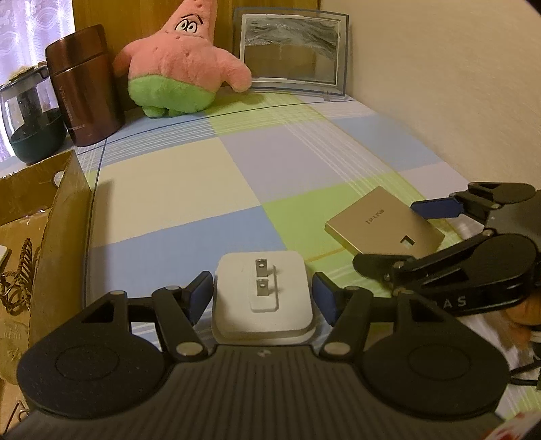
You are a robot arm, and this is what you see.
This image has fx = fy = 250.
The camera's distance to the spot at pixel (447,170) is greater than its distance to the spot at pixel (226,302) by 15.5 cm.
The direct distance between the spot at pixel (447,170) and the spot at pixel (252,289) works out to 32.3 cm.
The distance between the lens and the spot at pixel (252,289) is 13.4 cm.
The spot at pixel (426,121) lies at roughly 31.5 cm from the camera.
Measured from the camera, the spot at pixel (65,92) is 26.6 cm away.
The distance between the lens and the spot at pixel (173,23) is 30.4 cm.
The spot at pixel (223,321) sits 12.2 cm from the camera.
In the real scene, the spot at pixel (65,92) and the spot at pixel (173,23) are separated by 20.6 cm, point to point.
